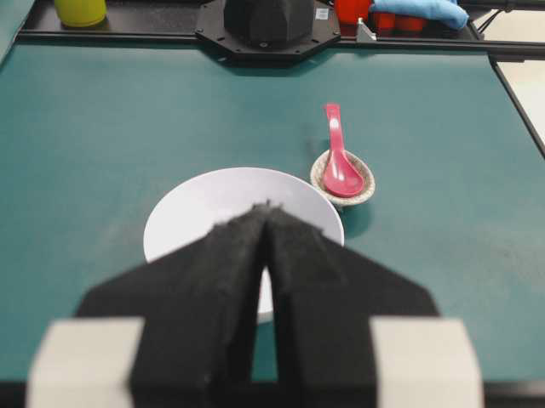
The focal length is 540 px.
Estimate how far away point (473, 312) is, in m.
0.428
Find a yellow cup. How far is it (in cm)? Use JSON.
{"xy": [77, 13], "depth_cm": 70.8}
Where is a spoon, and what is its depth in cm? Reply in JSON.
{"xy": [343, 180], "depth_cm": 50.5}
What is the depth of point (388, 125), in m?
0.590
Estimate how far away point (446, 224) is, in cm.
49.0
